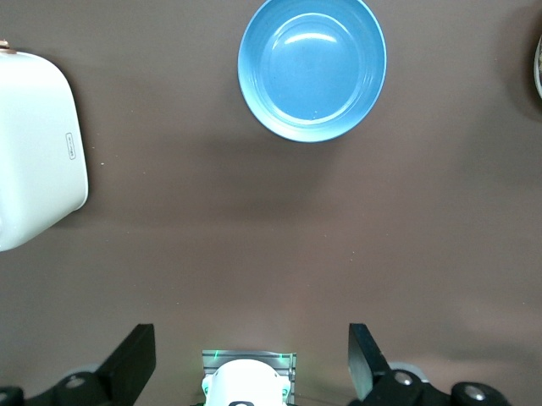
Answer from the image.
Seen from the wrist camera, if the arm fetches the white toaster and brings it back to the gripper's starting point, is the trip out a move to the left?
yes
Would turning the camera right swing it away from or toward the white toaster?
away from
